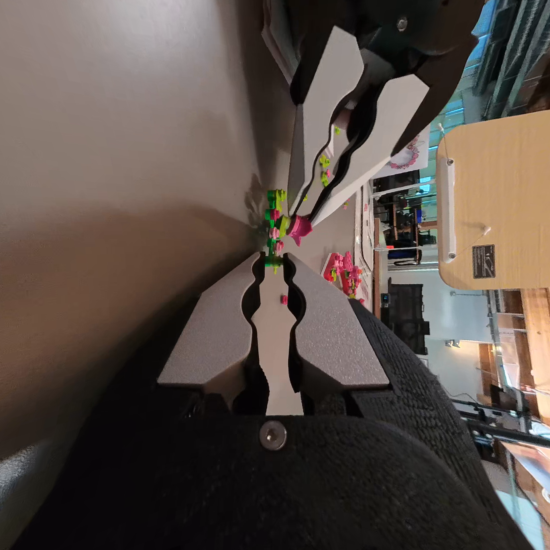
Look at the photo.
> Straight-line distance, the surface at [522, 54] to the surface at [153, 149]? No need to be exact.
Around 717 centimeters.
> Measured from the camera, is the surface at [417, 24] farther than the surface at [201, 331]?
Yep.
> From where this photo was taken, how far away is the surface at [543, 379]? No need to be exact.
Its depth is about 452 centimeters.
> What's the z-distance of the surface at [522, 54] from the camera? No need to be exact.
Close to 412 centimeters.
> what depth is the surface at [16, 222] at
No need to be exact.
The surface at [16, 222] sits about 6 centimeters away.
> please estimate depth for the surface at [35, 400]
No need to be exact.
The surface at [35, 400] sits about 6 centimeters away.
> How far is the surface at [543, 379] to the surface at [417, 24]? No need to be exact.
Estimated: 714 centimeters.
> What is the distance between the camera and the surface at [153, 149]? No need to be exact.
Maybe 9 centimeters.
